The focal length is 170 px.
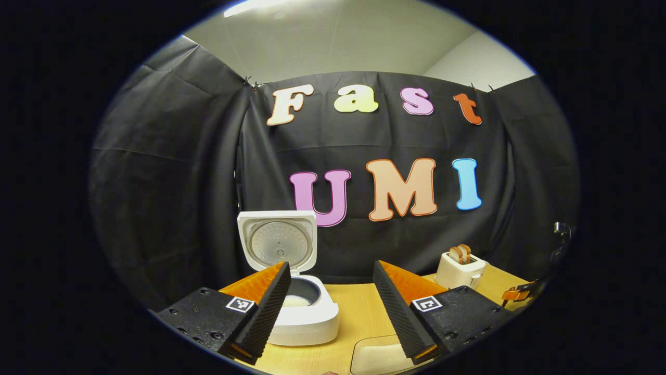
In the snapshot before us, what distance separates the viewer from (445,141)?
2.331 ft

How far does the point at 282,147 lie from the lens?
827mm

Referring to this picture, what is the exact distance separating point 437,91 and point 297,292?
4.535 feet

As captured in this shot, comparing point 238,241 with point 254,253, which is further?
point 238,241

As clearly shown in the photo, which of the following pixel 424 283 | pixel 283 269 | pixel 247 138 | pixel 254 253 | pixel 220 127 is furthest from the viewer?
pixel 247 138

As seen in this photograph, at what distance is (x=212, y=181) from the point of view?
0.61 metres

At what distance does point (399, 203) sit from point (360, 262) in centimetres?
38.1

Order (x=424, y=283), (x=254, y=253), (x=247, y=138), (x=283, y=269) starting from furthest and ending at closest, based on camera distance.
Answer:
(x=247, y=138)
(x=254, y=253)
(x=283, y=269)
(x=424, y=283)

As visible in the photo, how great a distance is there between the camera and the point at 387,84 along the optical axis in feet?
2.52

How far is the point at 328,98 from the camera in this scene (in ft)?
2.64

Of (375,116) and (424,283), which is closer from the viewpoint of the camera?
(424,283)

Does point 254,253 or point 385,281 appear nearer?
point 385,281

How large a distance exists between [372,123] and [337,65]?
28.05 inches

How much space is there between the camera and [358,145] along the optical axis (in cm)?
76.4

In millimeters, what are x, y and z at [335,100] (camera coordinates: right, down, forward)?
(8, -561, 795)

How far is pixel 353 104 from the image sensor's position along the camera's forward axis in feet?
2.55

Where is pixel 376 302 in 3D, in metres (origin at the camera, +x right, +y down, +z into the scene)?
(0.166, 0.491, 0.486)

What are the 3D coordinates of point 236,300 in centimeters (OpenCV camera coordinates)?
(-5.7, 7.3, 6.3)

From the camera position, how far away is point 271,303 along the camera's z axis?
0.08m

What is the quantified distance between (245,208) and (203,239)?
0.962ft

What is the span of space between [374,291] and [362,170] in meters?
0.63

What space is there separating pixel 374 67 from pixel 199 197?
56.06 inches

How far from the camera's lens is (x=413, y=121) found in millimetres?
738
